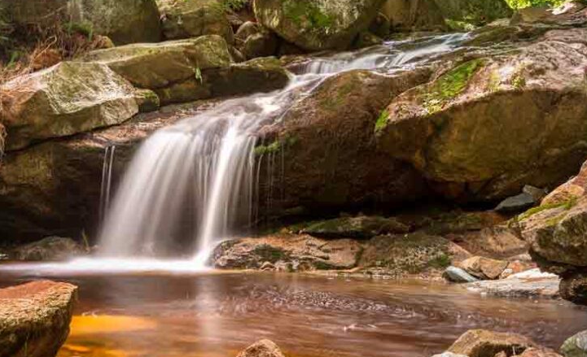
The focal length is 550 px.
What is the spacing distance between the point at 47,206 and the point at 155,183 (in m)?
2.41

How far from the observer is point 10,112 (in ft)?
31.2

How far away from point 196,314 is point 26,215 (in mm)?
7080

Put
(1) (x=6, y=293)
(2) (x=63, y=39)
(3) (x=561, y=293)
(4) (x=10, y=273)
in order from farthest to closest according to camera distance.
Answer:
(2) (x=63, y=39)
(4) (x=10, y=273)
(3) (x=561, y=293)
(1) (x=6, y=293)

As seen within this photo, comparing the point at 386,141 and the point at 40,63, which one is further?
the point at 40,63

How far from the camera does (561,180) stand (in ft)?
30.1

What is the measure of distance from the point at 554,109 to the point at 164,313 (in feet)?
20.9

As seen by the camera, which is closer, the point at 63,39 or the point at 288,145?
the point at 288,145

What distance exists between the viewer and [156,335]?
4.39 m

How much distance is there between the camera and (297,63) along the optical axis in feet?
45.7

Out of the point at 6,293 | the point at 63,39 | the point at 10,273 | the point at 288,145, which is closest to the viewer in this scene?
the point at 6,293

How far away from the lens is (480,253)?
857cm

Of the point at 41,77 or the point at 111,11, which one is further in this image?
the point at 111,11

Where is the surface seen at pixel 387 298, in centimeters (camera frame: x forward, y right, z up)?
(641, 106, -137)

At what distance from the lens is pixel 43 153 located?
995 centimetres

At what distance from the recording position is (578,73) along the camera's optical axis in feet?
28.3

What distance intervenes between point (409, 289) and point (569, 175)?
148 inches

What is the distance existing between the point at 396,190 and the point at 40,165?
260 inches

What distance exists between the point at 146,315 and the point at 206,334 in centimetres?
98

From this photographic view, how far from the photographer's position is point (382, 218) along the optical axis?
957 centimetres

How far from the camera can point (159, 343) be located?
4130 millimetres

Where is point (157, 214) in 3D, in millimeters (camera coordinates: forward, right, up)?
(10156, -2574, -677)

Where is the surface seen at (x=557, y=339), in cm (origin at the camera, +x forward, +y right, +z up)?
(442, 198, -123)
